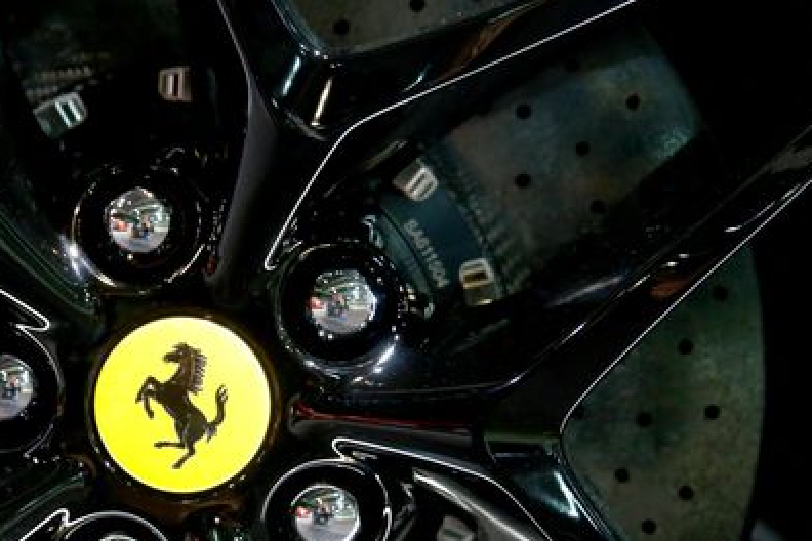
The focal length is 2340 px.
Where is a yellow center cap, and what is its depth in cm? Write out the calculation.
Pixel: (181, 404)
Endpoints: (97, 373), (267, 435)
Apparent size = √((267 - 97)² + (435 - 373)²) = 181 px
Physical size ≈ 6.3 cm
Depth = focal length · physical size / apparent size = 2340 · 6.3 / 181 = 81.4 cm
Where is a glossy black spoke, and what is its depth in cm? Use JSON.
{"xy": [597, 306], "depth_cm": 77.0}
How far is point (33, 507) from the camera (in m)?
0.81
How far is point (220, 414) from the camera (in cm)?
81.2
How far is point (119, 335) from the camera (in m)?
0.81
